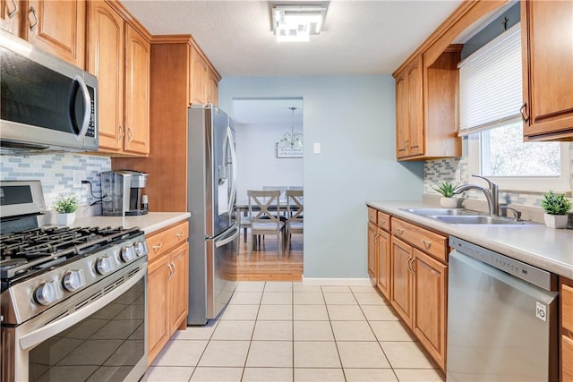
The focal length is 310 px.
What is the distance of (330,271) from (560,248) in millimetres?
2324

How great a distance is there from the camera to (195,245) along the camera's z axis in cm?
233

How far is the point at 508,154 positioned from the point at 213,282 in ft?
7.60

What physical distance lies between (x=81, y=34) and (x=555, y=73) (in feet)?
7.21

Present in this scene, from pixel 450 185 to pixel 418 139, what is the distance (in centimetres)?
47

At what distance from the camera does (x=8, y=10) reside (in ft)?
3.92

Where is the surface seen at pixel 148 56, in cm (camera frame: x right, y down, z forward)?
(-104, -101, 233)

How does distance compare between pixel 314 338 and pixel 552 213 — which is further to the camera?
pixel 314 338

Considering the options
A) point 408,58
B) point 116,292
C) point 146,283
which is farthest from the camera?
point 408,58

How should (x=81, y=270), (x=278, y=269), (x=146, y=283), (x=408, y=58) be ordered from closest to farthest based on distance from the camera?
(x=81, y=270)
(x=146, y=283)
(x=408, y=58)
(x=278, y=269)

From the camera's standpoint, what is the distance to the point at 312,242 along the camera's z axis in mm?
3271

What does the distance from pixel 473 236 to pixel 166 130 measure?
2.10 meters

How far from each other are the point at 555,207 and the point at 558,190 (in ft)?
0.79

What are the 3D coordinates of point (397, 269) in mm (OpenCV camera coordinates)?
(833, 594, 2340)

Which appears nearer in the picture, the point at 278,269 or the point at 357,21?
the point at 357,21

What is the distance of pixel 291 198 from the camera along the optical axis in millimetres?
4477

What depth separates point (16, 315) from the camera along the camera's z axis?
34.3 inches

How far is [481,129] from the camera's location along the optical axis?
2.26 metres

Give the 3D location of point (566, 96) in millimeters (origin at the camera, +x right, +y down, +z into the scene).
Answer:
(1080, -366, 1198)

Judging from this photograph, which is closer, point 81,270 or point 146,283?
point 81,270

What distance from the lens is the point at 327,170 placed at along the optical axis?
10.7 feet

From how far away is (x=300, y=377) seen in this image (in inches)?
68.1

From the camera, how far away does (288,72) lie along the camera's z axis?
10.2 ft
